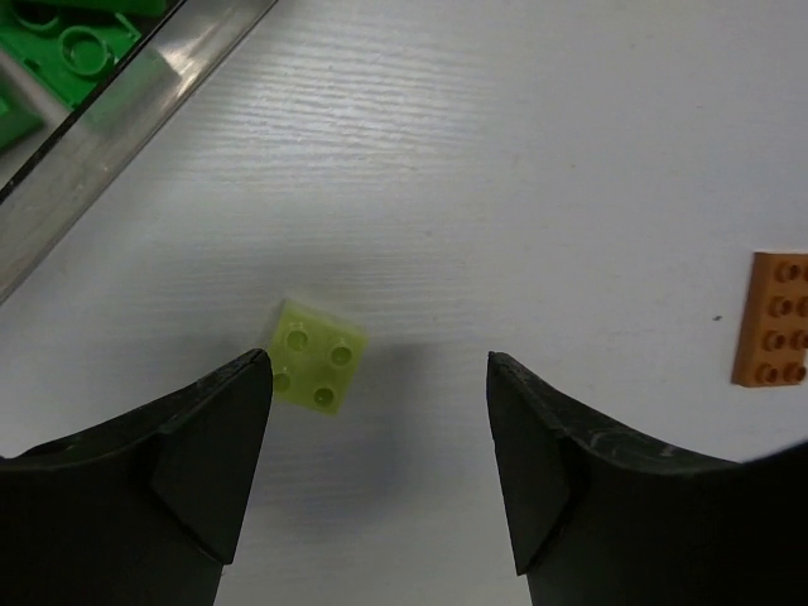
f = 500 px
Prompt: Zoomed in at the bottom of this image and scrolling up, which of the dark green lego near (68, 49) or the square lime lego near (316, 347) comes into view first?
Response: The square lime lego

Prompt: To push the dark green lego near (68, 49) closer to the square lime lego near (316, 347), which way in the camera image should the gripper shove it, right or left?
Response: Right

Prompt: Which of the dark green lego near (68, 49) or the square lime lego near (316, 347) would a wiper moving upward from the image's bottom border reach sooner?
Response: The square lime lego

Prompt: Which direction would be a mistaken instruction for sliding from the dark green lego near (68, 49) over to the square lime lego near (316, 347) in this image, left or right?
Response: Left

